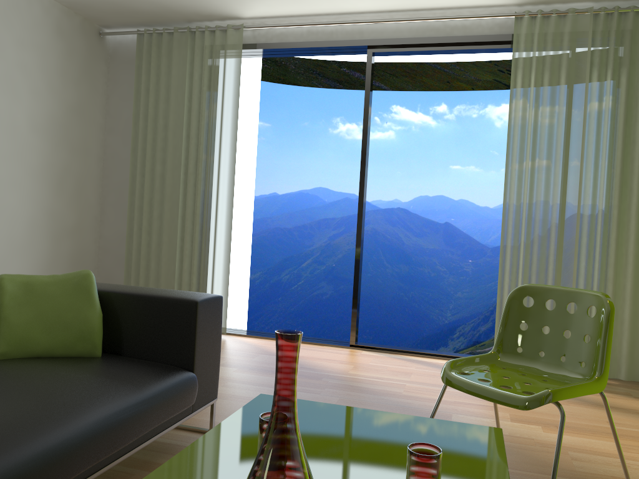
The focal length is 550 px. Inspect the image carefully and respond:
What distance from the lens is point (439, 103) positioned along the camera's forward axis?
10.3 metres

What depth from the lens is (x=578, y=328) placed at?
216 cm

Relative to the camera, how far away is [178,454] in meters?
1.38

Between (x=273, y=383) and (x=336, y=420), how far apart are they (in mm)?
1676

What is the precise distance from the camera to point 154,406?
6.26 feet

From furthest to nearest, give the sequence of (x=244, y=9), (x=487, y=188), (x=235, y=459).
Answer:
(x=487, y=188), (x=244, y=9), (x=235, y=459)

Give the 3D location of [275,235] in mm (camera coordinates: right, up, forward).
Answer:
(-838, 77, 10544)

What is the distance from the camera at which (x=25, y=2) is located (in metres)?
4.12

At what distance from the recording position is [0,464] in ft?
4.27

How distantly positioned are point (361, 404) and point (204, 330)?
1.12m

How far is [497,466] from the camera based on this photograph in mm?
1430

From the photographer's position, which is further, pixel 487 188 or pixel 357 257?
pixel 487 188

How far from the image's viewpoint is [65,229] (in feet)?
15.3

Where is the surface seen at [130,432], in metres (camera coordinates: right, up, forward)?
(-0.60, -0.62, 1.77)

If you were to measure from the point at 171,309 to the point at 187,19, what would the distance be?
3.21 meters

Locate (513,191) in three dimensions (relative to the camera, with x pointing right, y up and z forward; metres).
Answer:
(1.40, 0.35, 3.99)

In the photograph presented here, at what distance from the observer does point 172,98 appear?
15.5ft

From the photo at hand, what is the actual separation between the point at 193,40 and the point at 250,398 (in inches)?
125

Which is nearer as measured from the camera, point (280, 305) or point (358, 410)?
point (358, 410)

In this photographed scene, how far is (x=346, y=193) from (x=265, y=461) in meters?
9.79

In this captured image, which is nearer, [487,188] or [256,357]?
[256,357]

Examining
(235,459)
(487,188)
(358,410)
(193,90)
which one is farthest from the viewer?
(487,188)

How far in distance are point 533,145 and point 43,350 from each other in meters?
3.36
